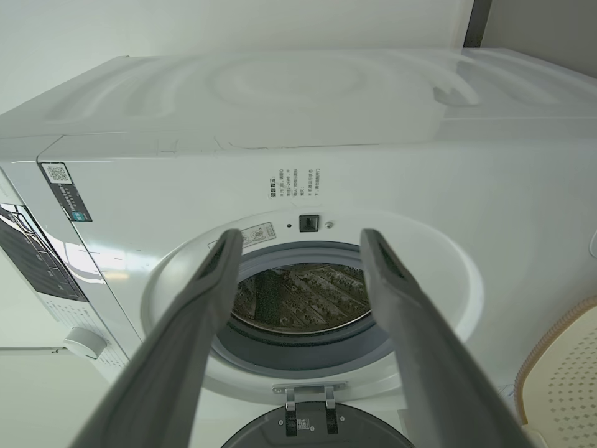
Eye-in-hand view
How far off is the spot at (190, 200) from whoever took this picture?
It's about 11.4 inches away.
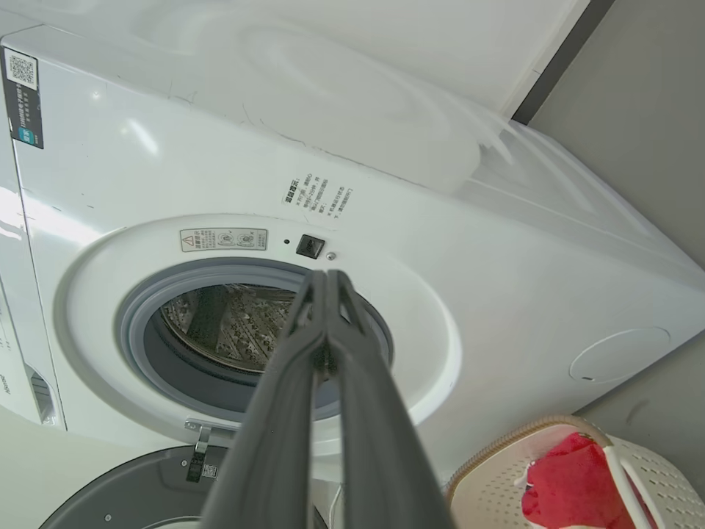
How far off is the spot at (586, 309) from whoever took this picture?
It's about 15.2 inches away.
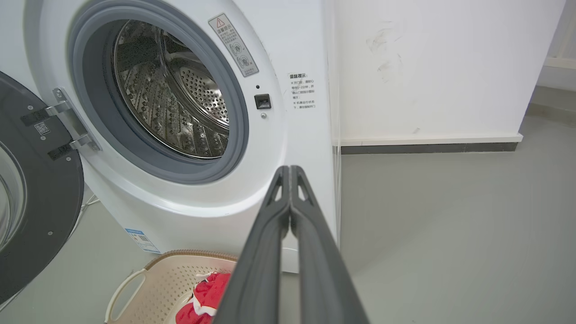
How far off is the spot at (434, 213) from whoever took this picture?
It's about 26.2 inches away.
